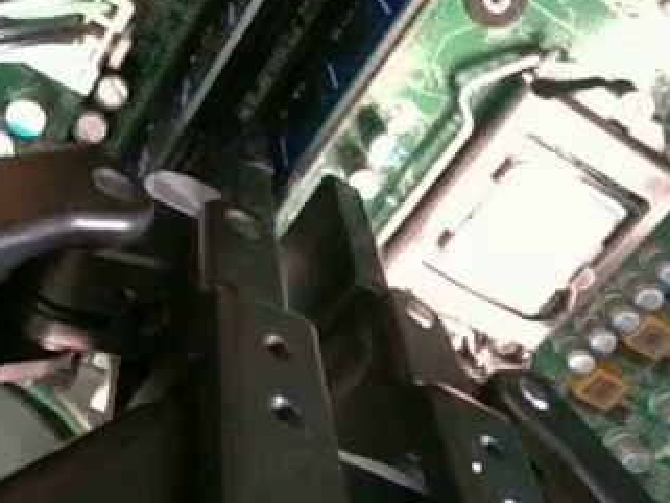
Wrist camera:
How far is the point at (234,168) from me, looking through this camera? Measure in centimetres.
13.7 cm.
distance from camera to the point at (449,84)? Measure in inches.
6.8 in.
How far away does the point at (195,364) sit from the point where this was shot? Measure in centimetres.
9.4 cm.
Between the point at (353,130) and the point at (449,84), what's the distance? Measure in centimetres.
2.1 cm.
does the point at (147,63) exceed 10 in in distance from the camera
No.
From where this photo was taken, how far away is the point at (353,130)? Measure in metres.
0.175 m.
